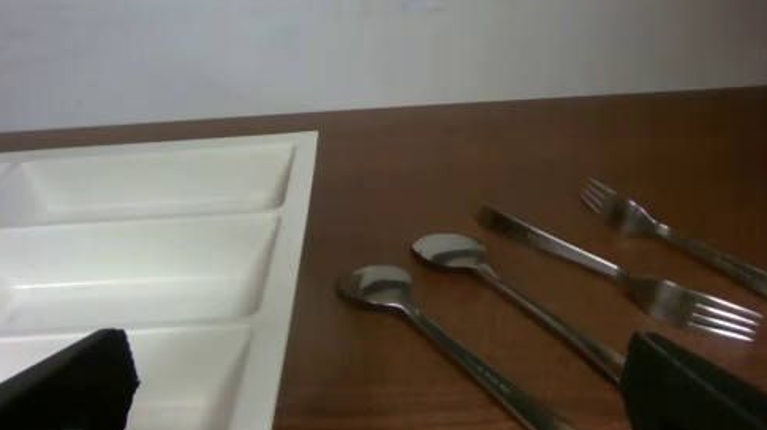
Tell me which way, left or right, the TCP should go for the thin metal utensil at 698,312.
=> Right, I think.
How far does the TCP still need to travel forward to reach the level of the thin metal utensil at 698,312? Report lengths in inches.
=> 7.0 in in the pointing direction.
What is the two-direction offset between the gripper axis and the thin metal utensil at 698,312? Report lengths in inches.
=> You'd move 7.9 in right and 5.5 in down.
